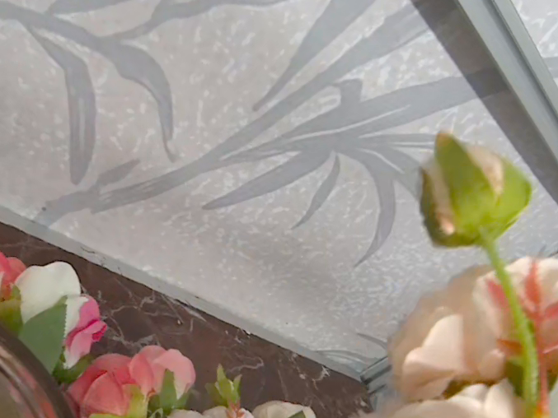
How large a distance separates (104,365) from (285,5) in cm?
30.5

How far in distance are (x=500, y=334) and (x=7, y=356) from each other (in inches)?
5.47

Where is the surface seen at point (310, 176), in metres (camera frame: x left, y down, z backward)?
(-0.029, -0.028, -0.609)

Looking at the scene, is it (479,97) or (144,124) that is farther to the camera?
(479,97)

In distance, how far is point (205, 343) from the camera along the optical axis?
1.965 ft

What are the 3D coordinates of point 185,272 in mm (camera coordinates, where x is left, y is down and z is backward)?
(112, 73, -650)

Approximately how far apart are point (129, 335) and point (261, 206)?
7.76 inches

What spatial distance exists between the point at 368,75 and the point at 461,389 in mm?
418

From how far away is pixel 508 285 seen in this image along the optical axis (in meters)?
0.164

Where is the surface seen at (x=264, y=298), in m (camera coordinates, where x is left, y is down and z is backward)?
(0.022, 0.112, -0.726)

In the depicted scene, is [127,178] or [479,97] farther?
[479,97]

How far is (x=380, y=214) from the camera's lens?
0.681 meters

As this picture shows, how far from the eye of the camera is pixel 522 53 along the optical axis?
527 millimetres

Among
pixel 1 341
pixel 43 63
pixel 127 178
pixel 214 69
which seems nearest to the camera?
pixel 1 341

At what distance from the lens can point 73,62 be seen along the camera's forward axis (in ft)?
1.483

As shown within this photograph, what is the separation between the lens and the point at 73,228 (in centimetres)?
55.3

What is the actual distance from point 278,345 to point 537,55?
414 mm

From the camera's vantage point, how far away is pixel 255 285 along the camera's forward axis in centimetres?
70.3

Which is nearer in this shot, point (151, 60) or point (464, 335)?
point (464, 335)

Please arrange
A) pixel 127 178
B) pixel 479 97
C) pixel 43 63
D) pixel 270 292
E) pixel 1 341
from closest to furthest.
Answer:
1. pixel 1 341
2. pixel 43 63
3. pixel 127 178
4. pixel 479 97
5. pixel 270 292

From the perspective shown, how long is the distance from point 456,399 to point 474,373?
0.49 inches

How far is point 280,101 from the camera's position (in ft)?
1.770

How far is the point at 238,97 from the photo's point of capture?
522 millimetres
